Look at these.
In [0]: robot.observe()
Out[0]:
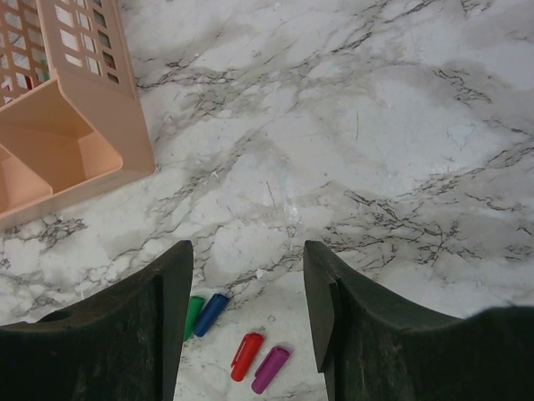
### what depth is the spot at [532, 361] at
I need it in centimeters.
About 3.2 cm

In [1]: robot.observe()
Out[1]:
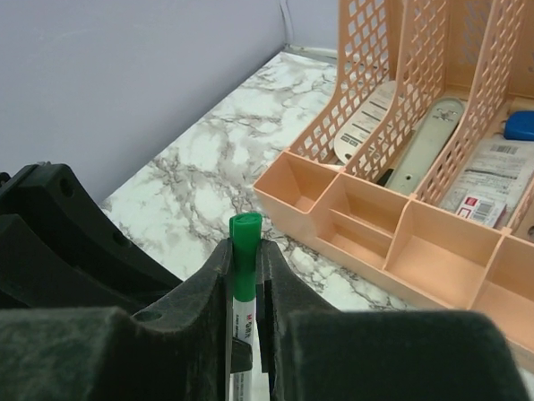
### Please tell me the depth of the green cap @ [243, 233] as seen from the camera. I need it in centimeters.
About 13.6 cm

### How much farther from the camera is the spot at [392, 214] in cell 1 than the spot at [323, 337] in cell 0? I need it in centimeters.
26.5 cm

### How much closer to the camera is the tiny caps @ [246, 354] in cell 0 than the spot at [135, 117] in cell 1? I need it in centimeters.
36.9 cm

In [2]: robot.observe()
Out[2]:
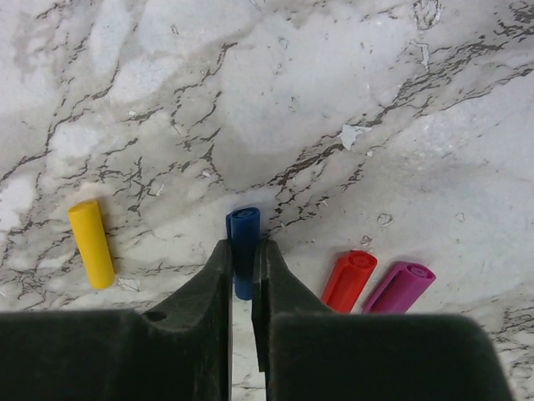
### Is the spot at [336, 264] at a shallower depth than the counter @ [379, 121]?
No

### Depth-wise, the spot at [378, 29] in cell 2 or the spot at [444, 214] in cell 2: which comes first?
The spot at [378, 29] in cell 2

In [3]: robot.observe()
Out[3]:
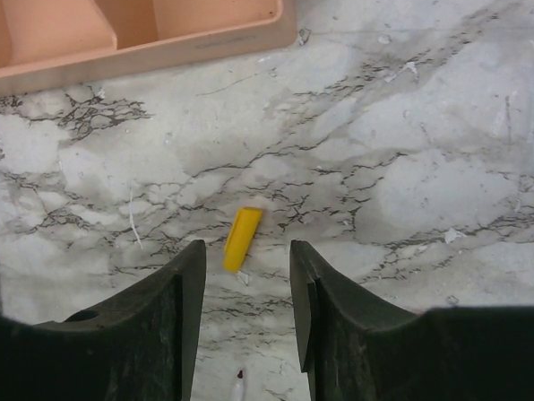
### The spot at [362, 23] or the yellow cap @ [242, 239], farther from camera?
The yellow cap @ [242, 239]

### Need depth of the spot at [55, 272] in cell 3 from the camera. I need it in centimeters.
About 25.7 cm

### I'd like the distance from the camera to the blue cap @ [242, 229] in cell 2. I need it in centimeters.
About 13.7 cm

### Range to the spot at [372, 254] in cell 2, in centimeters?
About 14.7 cm

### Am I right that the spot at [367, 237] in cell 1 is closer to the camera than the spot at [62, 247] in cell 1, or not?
No

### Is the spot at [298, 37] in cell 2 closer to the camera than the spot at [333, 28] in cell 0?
Yes

